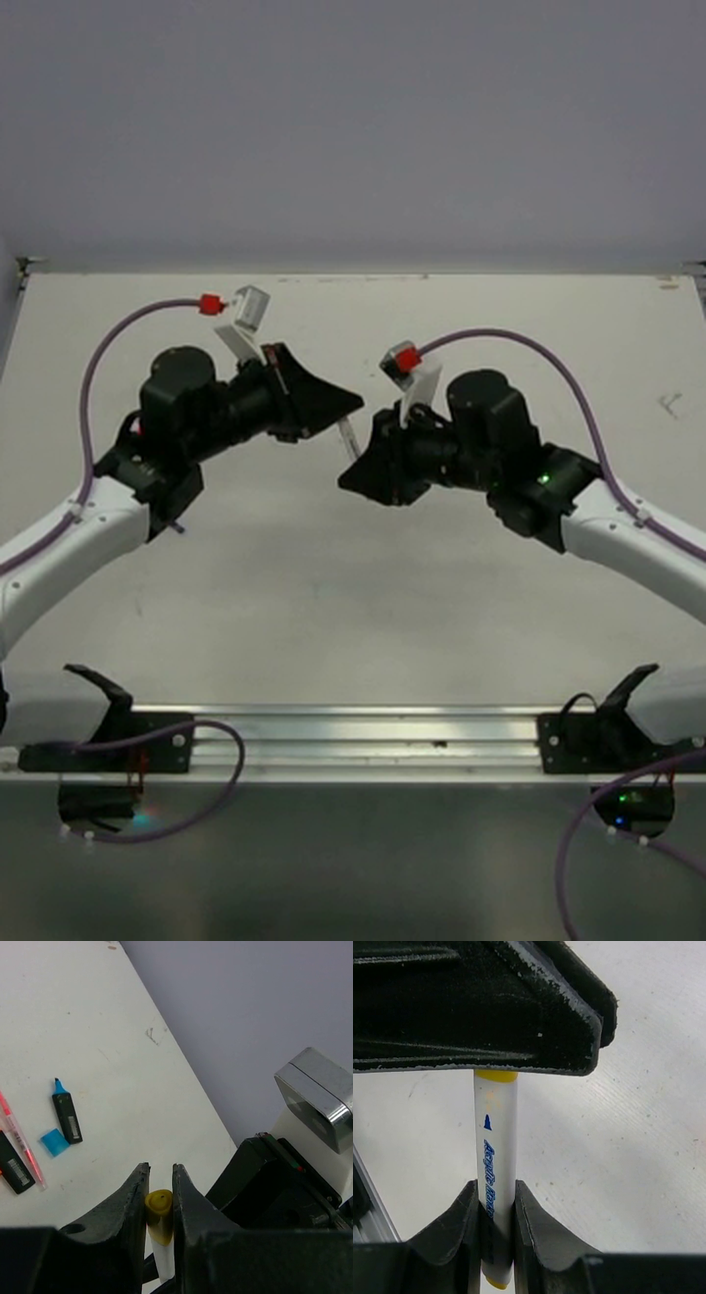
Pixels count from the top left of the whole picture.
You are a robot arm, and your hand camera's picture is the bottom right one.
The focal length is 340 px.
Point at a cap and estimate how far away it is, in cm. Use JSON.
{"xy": [495, 1077], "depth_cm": 9.0}
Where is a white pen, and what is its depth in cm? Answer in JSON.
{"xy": [495, 1133], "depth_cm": 9.9}
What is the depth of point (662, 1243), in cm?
28.2
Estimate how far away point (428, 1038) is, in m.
0.078
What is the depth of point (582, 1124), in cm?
33.7
